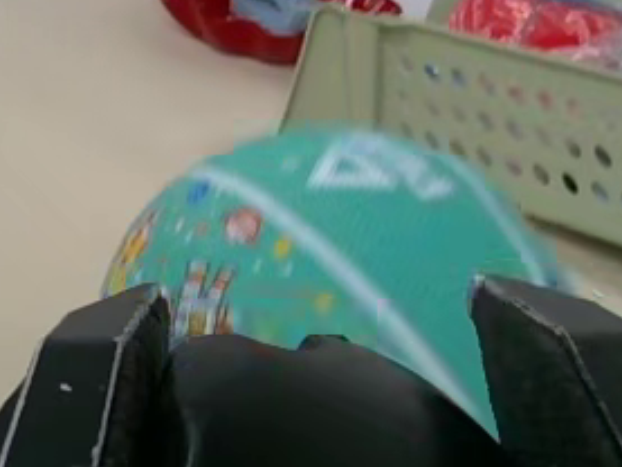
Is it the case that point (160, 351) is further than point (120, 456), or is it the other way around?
point (160, 351)

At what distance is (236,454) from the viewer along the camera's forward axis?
0.072 meters

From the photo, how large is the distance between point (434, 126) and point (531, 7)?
0.179 m

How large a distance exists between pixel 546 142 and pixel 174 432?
488 millimetres

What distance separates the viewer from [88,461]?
0.205 feet

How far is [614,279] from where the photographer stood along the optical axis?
530 mm

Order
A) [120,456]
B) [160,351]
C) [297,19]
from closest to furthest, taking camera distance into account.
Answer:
[120,456] → [160,351] → [297,19]

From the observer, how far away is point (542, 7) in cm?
67.4

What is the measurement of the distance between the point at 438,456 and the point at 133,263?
210 mm

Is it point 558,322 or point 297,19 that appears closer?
point 558,322

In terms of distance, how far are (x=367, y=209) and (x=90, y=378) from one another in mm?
188

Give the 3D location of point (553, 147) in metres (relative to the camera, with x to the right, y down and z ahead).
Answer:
(0.142, -0.050, 0.532)

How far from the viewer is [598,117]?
0.515 meters

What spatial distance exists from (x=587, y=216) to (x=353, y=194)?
316mm

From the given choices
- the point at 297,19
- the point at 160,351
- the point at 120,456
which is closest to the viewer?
the point at 120,456

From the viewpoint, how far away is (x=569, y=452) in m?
0.072

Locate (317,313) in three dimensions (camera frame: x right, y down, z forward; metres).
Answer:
(0.002, 0.022, 0.237)

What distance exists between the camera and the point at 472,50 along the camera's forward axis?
53.5cm

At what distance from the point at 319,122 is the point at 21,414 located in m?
0.538

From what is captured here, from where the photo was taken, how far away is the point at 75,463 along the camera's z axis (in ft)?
0.205

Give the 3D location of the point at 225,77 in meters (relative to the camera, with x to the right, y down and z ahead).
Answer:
(-0.070, -0.127, 0.719)

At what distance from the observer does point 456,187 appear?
270 millimetres
